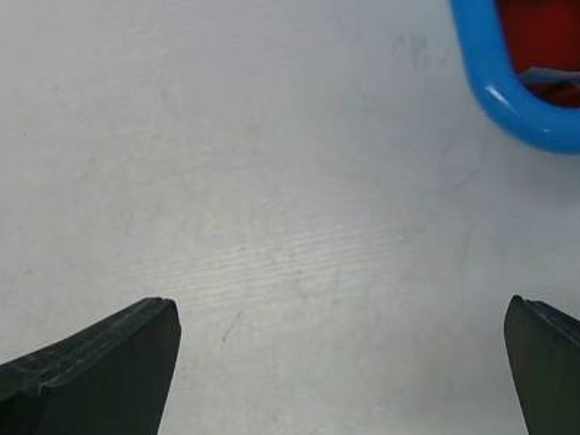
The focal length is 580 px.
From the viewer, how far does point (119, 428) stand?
112mm

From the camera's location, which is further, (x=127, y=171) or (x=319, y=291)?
(x=127, y=171)

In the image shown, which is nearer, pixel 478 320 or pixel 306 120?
pixel 478 320

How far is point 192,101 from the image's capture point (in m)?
0.396

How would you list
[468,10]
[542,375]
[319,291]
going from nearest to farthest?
[542,375] → [468,10] → [319,291]

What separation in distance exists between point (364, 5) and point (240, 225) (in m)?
0.166

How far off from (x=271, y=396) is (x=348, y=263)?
96mm

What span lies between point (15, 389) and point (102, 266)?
31.9cm

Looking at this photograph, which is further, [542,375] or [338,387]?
[338,387]

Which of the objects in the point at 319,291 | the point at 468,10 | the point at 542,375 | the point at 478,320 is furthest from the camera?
the point at 319,291

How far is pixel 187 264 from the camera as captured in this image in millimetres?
381

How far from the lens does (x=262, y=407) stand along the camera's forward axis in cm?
35.8

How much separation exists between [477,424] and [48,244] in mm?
303

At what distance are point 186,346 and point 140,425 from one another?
25.6cm

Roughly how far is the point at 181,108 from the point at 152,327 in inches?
11.29

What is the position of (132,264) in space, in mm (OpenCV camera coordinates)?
(-103, 32, 390)

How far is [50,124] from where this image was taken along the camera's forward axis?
41.8 centimetres

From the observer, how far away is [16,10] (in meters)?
0.437

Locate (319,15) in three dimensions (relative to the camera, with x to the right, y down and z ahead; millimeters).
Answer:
(20, -134, 384)

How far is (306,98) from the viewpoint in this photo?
378mm

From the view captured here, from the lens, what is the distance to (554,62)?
285 mm

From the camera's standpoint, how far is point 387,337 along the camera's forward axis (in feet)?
1.134

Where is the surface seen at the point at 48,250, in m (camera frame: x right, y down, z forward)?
(-0.163, 0.023, 0.405)
